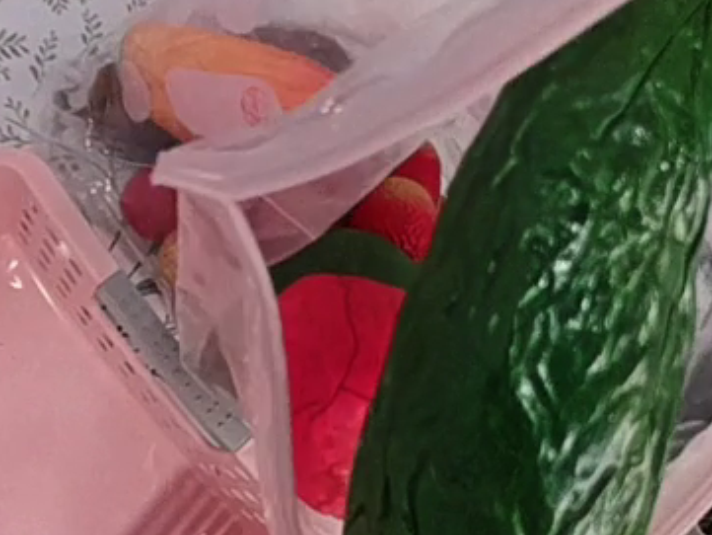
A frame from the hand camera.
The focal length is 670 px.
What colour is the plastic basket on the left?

The basket is pink.

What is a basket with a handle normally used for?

Holding and carrying things

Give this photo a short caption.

Toy produce beside a plastic basket

What's the distance from my viewpoint to the green cucumber seen at <545, 387>, in cm? Digits only.

7.1

